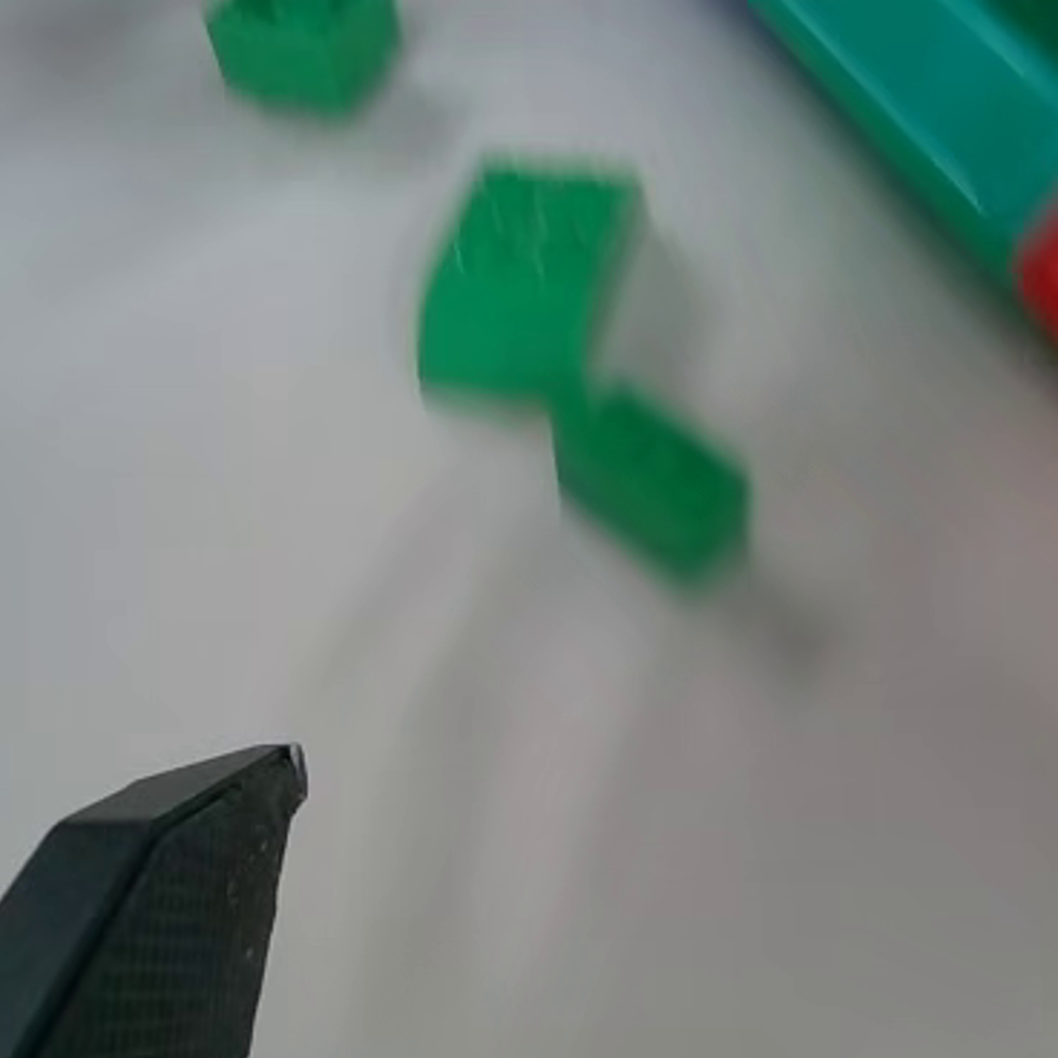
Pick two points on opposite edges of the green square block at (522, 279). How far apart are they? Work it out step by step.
True size ≈ 3.4 cm
Edge pixels: (442, 253), (606, 307)
Size in the image = √((606 − 442)² + (307 − 253)²) = 173 px
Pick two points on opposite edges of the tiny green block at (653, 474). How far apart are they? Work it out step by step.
True size ≈ 2.1 cm
Edge pixels: (612, 530), (684, 433)
Size in the image = √((684 − 612)² + (530 − 433)²) = 121 px
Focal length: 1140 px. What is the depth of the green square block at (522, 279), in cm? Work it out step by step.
Distance = focal length × true size ÷ size in the image = 1140 × 3.4 ÷ 173 = 22.4 cm
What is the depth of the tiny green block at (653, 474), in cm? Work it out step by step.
Distance = focal length × true size ÷ size in the image = 1140 × 2.1 ÷ 121 = 19.8 cm
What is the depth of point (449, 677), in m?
0.189
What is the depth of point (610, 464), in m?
0.199
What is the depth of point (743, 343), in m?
0.228
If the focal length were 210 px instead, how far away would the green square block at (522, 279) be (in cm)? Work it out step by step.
Distance = focal length × true size ÷ size in the image = 210 × 3.4 ÷ 173 = 4.1 cm
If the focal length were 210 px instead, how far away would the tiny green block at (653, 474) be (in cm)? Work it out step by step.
Distance = focal length × true size ÷ size in the image = 210 × 2.1 ÷ 121 = 3.6 cm
